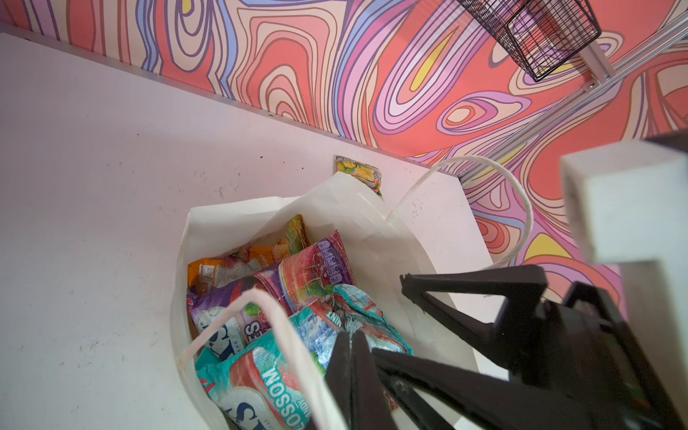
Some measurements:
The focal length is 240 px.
Camera-wise, point 441,319 or point 351,282, which is closer? point 441,319
Compute the depth of point 495,28 in camera coordinates. (Unit: meters) 0.475 meters
Find the depth of point 500,213. (Unit: meters) 0.844 meters
